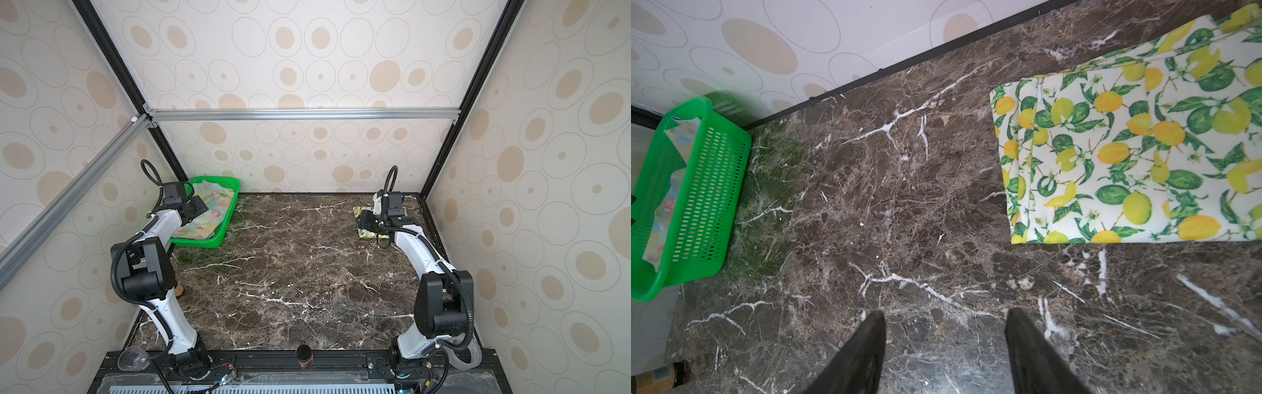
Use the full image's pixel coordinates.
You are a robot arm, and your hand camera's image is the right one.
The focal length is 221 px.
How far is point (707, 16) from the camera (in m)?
0.335
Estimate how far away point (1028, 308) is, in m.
0.228
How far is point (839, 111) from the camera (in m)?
0.415
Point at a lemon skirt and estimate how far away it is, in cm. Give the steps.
Position in the image: (1126, 153)
Endpoints: (1126, 49), (1129, 242)
Size in the image = √((1129 − 1126)² + (242 − 49)²) = 193 px
Real size ≈ 18.2 cm
Depth = focal length × real size ÷ size in the image = 221 × 18.2 ÷ 193 = 20.8 cm
